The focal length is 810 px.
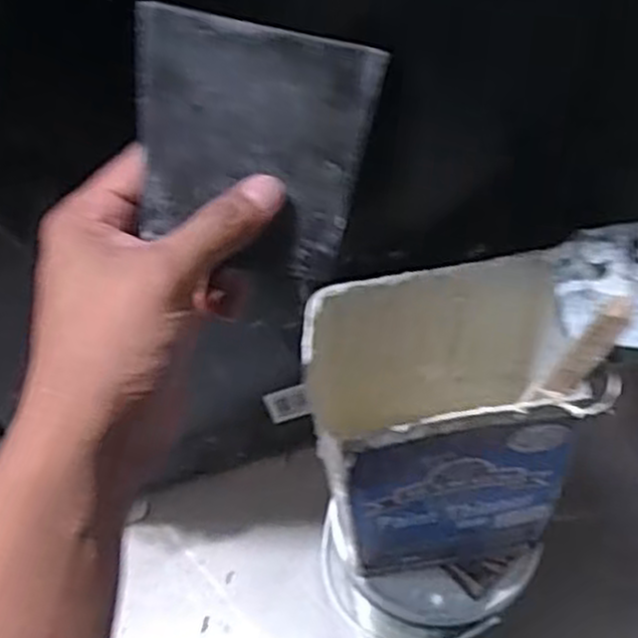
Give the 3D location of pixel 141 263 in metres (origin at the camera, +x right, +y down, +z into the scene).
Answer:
(-0.064, -0.020, 0.292)

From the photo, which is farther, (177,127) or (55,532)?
(177,127)

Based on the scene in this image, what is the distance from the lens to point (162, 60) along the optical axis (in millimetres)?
320

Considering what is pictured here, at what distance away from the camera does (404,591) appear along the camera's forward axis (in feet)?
2.043

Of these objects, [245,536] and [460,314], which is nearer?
[460,314]

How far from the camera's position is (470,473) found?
0.500m

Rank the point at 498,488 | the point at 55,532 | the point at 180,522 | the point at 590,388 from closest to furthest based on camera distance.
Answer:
the point at 55,532, the point at 590,388, the point at 498,488, the point at 180,522

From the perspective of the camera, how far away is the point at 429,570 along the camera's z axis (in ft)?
2.051

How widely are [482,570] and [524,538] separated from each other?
2.15 inches

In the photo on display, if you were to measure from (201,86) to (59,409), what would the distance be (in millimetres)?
139

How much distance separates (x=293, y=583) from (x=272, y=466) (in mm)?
125

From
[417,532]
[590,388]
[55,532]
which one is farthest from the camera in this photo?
[417,532]

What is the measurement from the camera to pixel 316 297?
1.594ft

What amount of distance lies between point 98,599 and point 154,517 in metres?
0.598

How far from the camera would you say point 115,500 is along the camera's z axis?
11.95 inches

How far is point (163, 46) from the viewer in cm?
31.9

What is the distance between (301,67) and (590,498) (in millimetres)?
695

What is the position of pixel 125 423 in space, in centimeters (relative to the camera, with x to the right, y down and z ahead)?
(-7.0, 3.8, 29.3)

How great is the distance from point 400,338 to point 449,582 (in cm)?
20.6

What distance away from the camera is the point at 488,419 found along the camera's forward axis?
0.444m

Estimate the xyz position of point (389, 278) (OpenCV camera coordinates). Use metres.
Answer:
(0.043, -0.025, 0.493)

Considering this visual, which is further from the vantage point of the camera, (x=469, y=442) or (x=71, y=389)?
(x=469, y=442)

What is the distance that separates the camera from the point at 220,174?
33.3 cm
